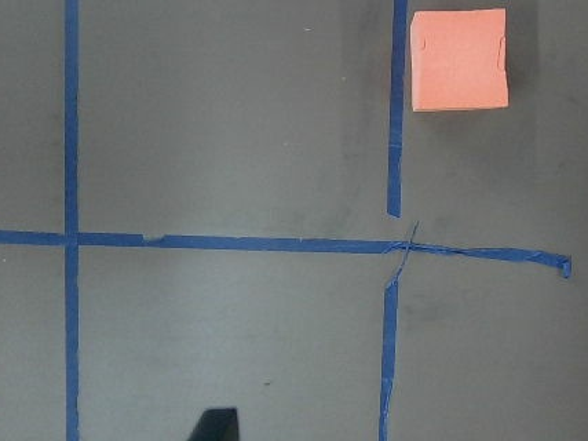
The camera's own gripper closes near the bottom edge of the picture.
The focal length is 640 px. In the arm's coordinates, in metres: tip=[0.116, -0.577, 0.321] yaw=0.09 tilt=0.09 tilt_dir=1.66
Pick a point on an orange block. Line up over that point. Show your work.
Orange block: pixel (457, 46)
Going straight down, the gripper lands at: (403, 258)
Error right in the image ≈ 0.036 m
Error up in the image ≈ 0.145 m
Image right, in the arm's axes = (cos(yaw), sin(yaw)) = (cos(0.09), sin(0.09)) = (0.996, 0.090)
Image up, in the arm's axes = (-sin(yaw), cos(yaw)) = (-0.090, 0.996)
Move = error right · image right + error up · image up = 0.036 · (0.996, 0.090) + 0.145 · (-0.090, 0.996) = (0.023, 0.148) m
New position = tip + move = (0.116, -0.577) + (0.023, 0.148) = (0.139, -0.429) m
Length of the move = √(0.023² + 0.148²) = 0.150 m
Lined up already (within 0.02 m)? 0.150 ≥ 0.02, so no
